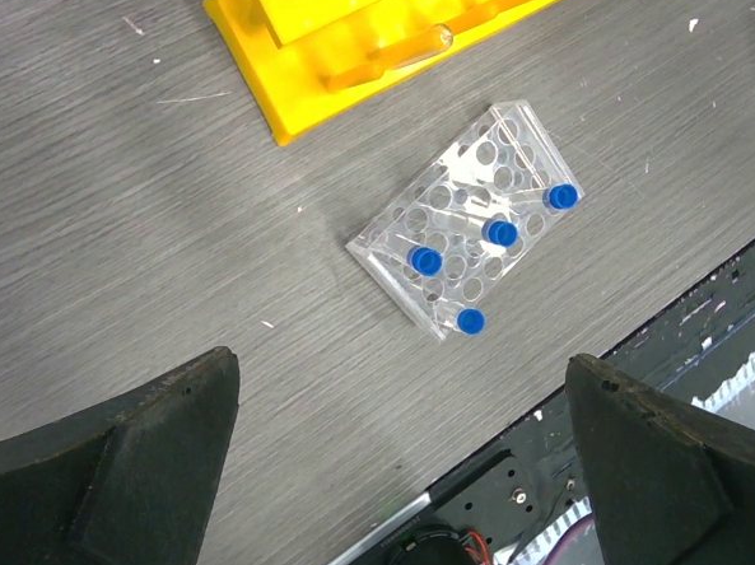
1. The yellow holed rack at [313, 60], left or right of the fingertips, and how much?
I'd say 1.9in left.
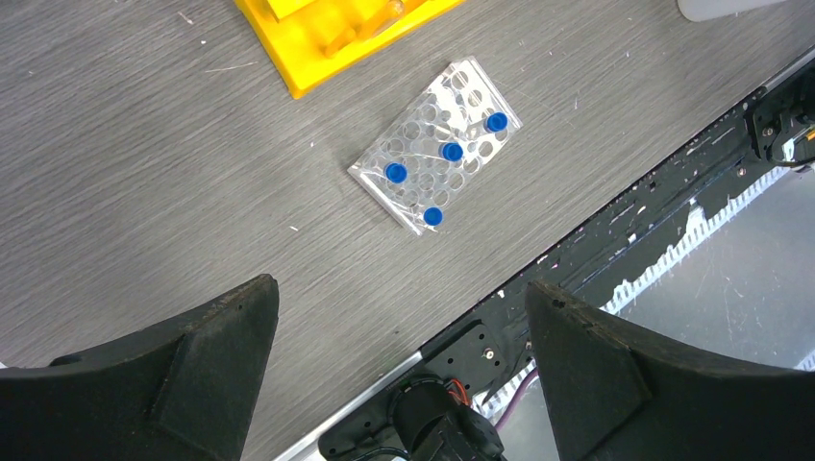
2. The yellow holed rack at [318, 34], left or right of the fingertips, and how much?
I'd say 2.4in left.
